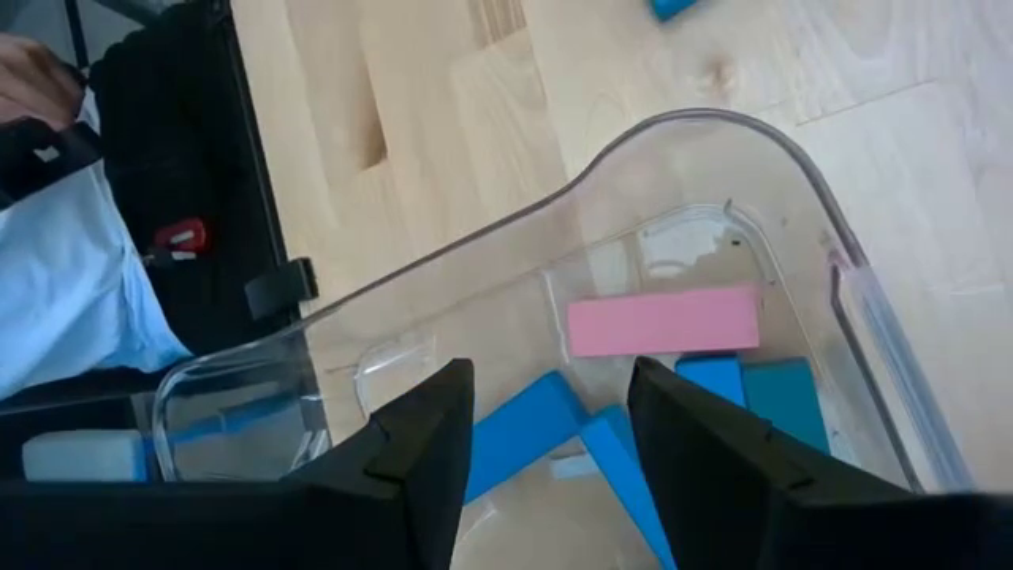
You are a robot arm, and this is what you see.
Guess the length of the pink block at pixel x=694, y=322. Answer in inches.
The overall length of the pink block at pixel x=694, y=322 works out to 2.9 inches.
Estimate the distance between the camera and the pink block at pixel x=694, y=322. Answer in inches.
As far as I can tell, the pink block at pixel x=694, y=322 is 8.0 inches from the camera.
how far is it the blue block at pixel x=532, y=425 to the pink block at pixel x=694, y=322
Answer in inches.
The vector from the blue block at pixel x=532, y=425 to the pink block at pixel x=694, y=322 has a length of 3.4 inches.
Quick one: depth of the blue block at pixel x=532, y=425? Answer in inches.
Looking through the camera, the blue block at pixel x=532, y=425 is about 9.3 inches away.
